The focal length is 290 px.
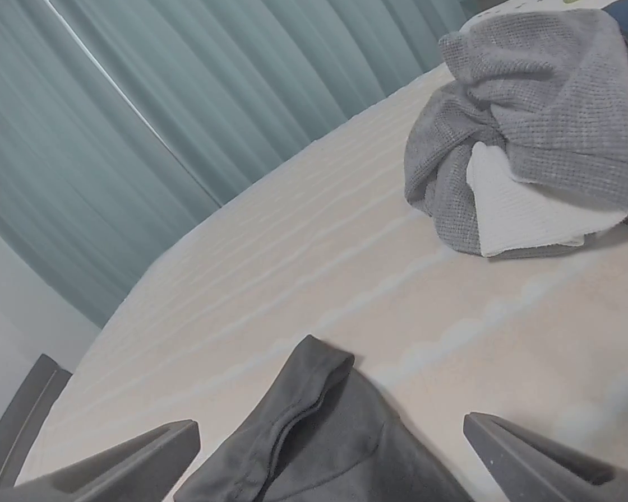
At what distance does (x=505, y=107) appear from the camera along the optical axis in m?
0.17

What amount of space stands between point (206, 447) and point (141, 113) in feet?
5.43

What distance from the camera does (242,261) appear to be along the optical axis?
0.50 metres

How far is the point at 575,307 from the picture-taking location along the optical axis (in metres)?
0.12

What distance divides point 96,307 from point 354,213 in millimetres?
2663

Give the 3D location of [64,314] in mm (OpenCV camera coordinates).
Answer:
(-2141, 495, 1989)

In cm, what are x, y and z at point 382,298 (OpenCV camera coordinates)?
(5.3, 3.7, 22.1)

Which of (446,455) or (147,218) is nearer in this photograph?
(446,455)

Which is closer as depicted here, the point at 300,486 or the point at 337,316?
the point at 300,486

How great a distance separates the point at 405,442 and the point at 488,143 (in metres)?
0.22

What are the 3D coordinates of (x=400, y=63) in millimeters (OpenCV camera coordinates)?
(394, -888, 1213)

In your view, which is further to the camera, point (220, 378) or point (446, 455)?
point (220, 378)

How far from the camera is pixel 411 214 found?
287 mm

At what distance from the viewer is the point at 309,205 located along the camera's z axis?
50.5 cm

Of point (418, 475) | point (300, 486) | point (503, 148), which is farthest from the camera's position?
point (503, 148)

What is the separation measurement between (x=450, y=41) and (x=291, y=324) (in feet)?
0.97

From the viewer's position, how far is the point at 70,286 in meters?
2.00

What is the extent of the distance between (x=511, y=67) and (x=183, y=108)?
1.54 m

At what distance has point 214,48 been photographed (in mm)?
1185

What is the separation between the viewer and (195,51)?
118.7 cm

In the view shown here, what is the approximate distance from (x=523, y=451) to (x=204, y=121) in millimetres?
1613

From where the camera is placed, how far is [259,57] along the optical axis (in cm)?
121.3

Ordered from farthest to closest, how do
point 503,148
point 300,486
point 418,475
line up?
1. point 503,148
2. point 300,486
3. point 418,475
